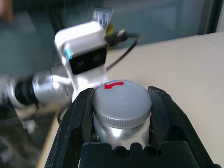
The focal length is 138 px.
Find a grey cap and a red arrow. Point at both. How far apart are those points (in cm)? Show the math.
Grey cap: pixel (122, 101), depth ≈ 10.9 cm
Red arrow: pixel (112, 84), depth ≈ 12.7 cm
Gap across the image ≈ 1.5 cm
Depth gap = 12.7 − 10.9 = 1.8 cm
Total distance = √(gap across the image² + depth gap²) = √(1.5² + 1.8²) = 2.3 cm
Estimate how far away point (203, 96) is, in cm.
33.2
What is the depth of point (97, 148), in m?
0.061
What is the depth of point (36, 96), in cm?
25.4
